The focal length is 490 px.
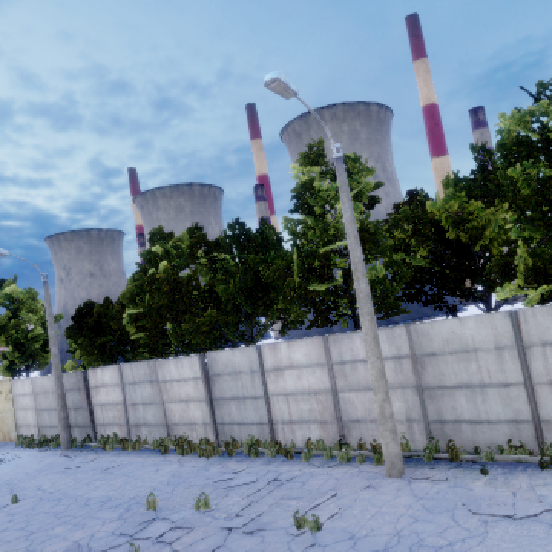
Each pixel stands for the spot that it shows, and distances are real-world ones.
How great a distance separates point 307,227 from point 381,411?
1022 cm

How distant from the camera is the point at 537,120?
14173mm

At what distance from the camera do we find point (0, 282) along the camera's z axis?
4096 centimetres

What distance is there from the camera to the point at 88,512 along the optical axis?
14.7 m

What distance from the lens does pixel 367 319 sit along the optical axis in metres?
12.7

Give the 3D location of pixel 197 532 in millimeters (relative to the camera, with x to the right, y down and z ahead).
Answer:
(-1755, 5906, 11476)

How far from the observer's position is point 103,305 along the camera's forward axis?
30.8 metres

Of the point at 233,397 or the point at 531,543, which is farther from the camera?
the point at 233,397

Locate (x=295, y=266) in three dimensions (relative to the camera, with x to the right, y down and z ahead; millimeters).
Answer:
(799, -348, 18554)

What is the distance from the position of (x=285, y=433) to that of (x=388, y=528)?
7.78 meters

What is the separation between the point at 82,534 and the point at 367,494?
7.37 metres

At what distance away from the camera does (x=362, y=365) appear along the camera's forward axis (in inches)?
593

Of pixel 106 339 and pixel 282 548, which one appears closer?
pixel 282 548

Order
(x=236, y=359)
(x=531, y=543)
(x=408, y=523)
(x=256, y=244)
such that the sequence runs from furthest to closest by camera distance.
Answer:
(x=256, y=244)
(x=236, y=359)
(x=408, y=523)
(x=531, y=543)

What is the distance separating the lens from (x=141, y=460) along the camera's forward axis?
19.9m

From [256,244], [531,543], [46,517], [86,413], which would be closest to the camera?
[531,543]

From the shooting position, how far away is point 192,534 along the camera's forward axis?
11.4 m

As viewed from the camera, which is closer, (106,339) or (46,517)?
(46,517)

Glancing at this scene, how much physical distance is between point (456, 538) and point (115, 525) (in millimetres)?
8836

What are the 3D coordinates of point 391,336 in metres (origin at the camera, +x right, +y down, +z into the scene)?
(3.49, 1.83, 14.35)

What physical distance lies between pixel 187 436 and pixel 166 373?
108 inches

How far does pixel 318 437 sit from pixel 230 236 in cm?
989

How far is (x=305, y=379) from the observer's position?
16.6 m
